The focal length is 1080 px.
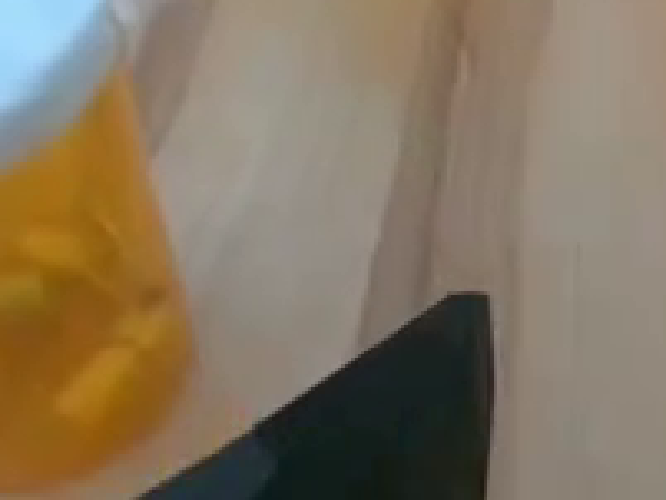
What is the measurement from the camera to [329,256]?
0.542ft

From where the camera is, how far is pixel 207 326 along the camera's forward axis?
0.160 m

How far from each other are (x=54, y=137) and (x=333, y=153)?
0.078 m

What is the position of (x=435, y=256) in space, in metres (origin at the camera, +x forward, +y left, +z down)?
(0.163, -0.016, 0.001)

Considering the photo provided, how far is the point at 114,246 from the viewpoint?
0.419 feet

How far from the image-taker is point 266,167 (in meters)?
0.176

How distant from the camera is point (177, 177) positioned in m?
0.177

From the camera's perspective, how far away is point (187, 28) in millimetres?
197

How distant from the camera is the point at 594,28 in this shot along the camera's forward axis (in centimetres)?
19.0

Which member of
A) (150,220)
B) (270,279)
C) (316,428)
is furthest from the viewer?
(270,279)

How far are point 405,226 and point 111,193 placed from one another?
5.7 cm

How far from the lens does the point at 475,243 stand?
6.48 inches

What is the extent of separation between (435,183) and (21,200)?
0.078m

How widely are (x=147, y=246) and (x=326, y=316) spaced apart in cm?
3.2

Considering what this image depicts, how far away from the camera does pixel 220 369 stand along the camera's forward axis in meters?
0.156

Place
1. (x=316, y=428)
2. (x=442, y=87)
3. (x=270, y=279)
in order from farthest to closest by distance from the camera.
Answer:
(x=442, y=87)
(x=270, y=279)
(x=316, y=428)

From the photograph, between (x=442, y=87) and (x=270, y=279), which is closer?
(x=270, y=279)

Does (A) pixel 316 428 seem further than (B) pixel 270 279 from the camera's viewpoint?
No

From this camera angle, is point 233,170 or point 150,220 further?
point 233,170

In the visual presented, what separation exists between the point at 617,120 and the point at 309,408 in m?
0.110

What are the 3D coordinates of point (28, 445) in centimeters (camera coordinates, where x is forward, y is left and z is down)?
(14.2, 3.4, 2.3)

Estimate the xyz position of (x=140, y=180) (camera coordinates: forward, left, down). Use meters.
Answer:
(0.131, 0.021, -0.008)

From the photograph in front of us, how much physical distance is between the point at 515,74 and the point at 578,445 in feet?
0.231
